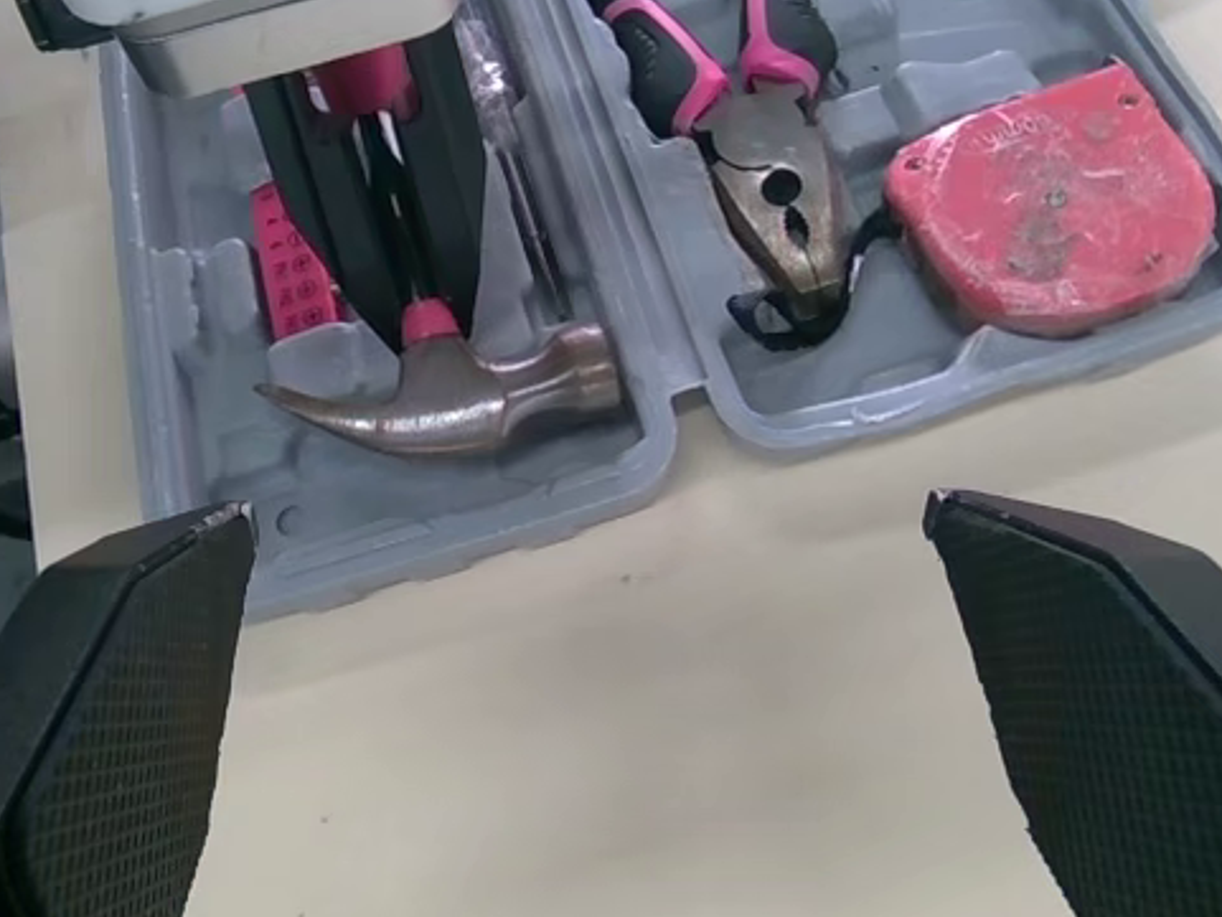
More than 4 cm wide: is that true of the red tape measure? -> Yes
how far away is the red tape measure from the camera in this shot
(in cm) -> It's about 20.7 cm away.
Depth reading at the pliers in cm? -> Around 22.9 cm.
